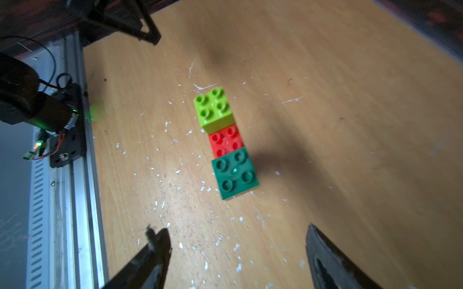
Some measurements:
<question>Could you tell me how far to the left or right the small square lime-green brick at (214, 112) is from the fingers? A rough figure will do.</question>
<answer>About 2 centimeters left, I think.</answer>
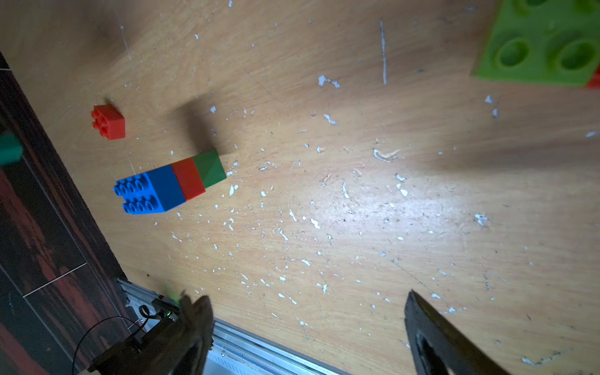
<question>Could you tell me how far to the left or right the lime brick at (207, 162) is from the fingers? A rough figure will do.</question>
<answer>About 10 centimeters left, I think.</answer>
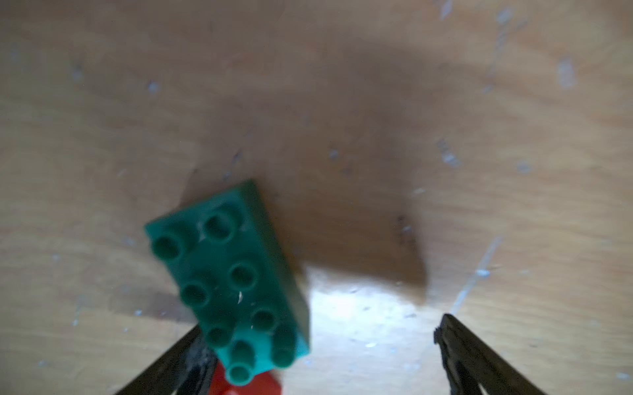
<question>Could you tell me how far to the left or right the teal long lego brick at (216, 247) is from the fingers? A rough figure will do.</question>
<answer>About 3 centimeters left, I think.</answer>
